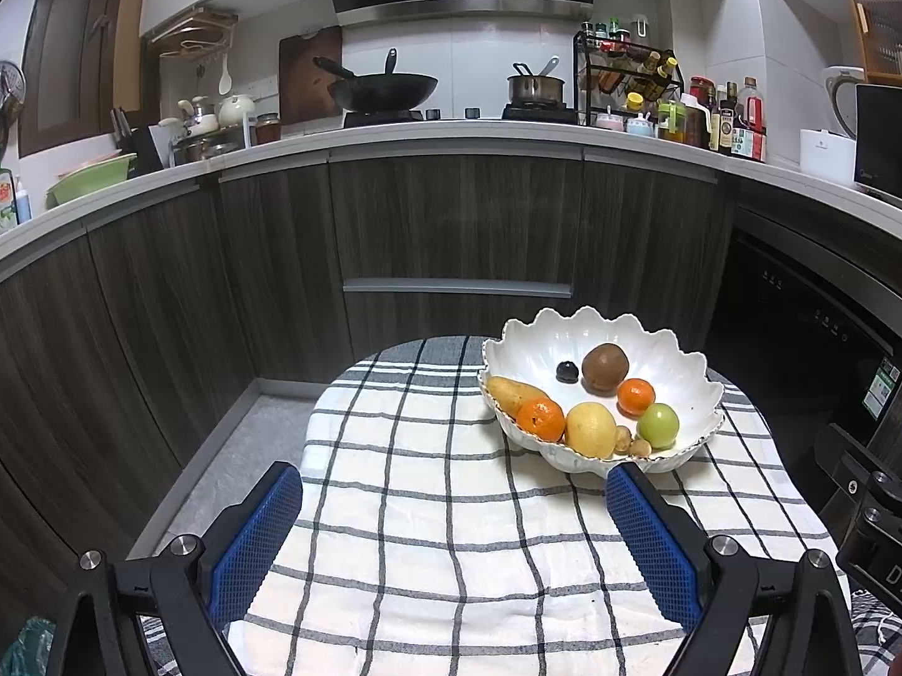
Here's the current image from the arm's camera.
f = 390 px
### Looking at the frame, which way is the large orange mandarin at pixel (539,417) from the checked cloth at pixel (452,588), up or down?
Up

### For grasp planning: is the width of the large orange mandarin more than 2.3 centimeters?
Yes

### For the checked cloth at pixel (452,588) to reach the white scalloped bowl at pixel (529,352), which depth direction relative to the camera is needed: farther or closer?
Farther

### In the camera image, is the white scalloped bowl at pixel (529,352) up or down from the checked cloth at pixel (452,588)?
Up

